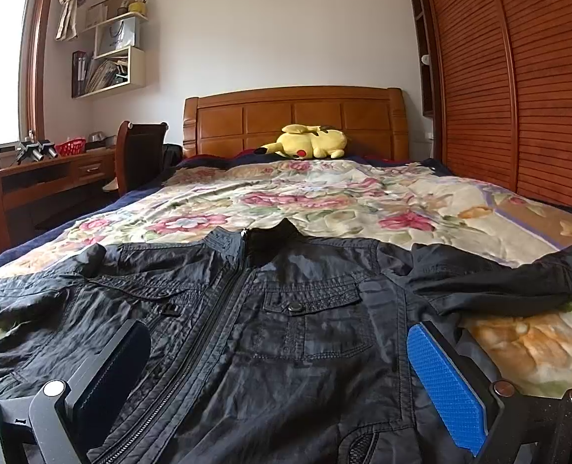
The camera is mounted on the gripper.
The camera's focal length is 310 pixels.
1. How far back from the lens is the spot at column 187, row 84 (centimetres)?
The z-distance from the camera to the spot at column 187, row 84 is 182.9 cm.
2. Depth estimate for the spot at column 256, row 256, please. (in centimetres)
The spot at column 256, row 256 has a depth from the camera of 46.2 cm.
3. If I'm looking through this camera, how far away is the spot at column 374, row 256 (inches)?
Measured from the camera, the spot at column 374, row 256 is 16.5 in away.
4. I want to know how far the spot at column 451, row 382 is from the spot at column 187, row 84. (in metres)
The distance separating the spot at column 451, row 382 and the spot at column 187, row 84 is roughly 2.166 m.
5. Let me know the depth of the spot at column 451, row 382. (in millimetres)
Looking through the camera, the spot at column 451, row 382 is about 72 mm away.
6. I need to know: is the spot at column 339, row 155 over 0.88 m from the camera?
Yep
